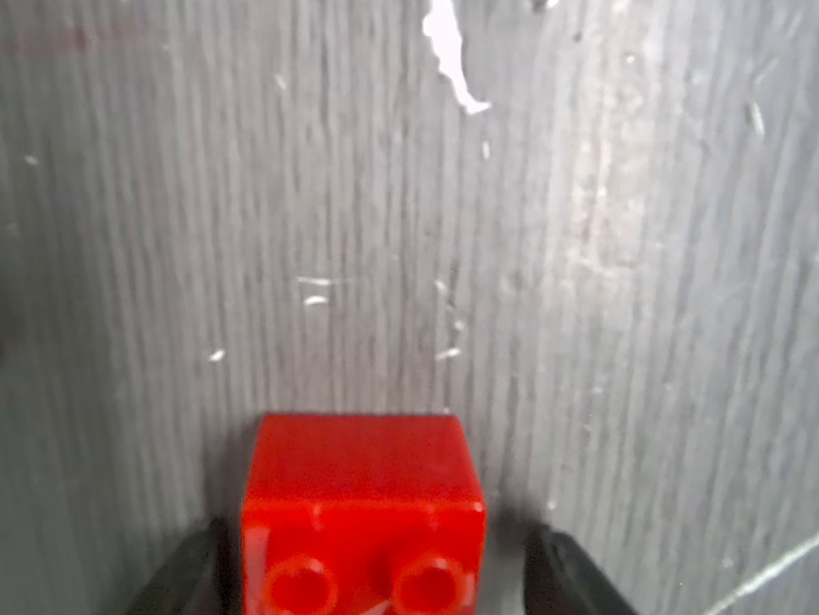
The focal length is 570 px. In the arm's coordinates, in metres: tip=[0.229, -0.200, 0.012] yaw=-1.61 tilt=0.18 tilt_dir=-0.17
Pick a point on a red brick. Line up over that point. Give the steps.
Red brick: pixel (360, 595)
Where the gripper would land: (367, 569)
Error right in the image ≈ -0.001 m
Error up in the image ≈ 0.015 m, after correcting for the viewing angle (in raw pixels, the point is below the landing spot)
Image right, in the arm's axes = (cos(yaw), sin(yaw)) = (cos(-1.61), sin(-1.61)) = (-0.039, -0.999)
Image up, in the arm's axes = (-sin(yaw), cos(yaw)) = (0.999, -0.039)
Move = error right × image right + error up × image up = -0.001 × (-0.039, -0.999) + 0.015 × (0.999, -0.039) = (0.015, 0.000) m
Goal = tip + move = (0.229, -0.200) + (0.015, 0.000) = (0.244, -0.200) m
Length of the move = √(0.015² + 0.000²) = 0.015 m
Lined up before moving (within 0.02 m)? 0.015 < 0.02, so yes
